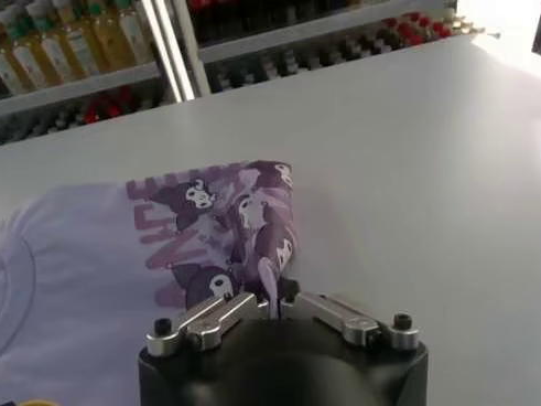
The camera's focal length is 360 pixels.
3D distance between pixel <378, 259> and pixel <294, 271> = 0.06 m
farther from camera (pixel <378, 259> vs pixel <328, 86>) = Pixel <328, 86>
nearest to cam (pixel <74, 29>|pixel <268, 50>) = Pixel <74, 29>
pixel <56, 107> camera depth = 1.23 m
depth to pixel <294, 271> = 0.26 m
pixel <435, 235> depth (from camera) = 0.26 m
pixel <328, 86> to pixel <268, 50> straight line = 0.83 m
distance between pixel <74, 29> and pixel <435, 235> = 1.03 m
